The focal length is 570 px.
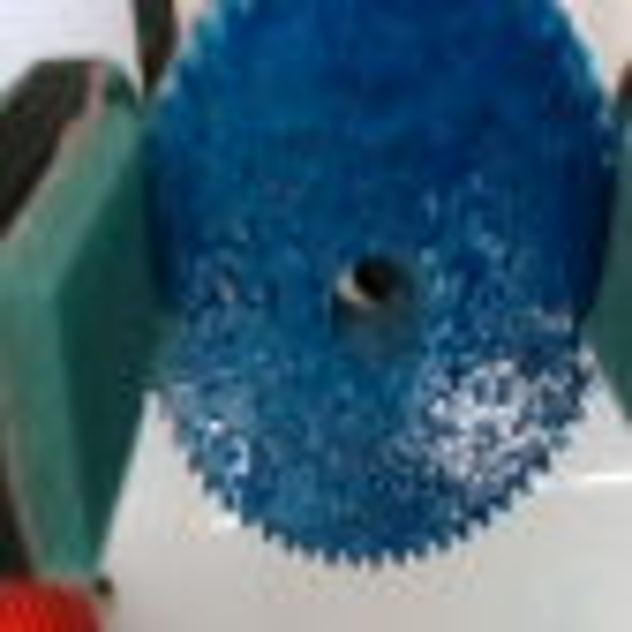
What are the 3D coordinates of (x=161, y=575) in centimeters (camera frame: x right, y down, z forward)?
(-10.2, 16.8, 33.9)

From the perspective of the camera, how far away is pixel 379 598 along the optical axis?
1.088ft

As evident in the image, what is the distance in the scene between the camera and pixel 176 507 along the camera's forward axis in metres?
0.34

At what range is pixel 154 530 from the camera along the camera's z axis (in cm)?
34.2

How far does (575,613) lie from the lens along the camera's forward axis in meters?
0.32

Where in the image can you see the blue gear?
[357,297]

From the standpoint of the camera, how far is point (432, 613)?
32.7 centimetres

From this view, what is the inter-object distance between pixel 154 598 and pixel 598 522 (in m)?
0.29

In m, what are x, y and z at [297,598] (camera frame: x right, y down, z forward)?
(-0.014, 0.178, 0.333)

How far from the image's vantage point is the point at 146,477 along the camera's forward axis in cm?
34.0

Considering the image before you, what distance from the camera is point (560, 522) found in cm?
33.1

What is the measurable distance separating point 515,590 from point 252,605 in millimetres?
169

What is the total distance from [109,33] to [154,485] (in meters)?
0.28

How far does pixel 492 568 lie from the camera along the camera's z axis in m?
0.33
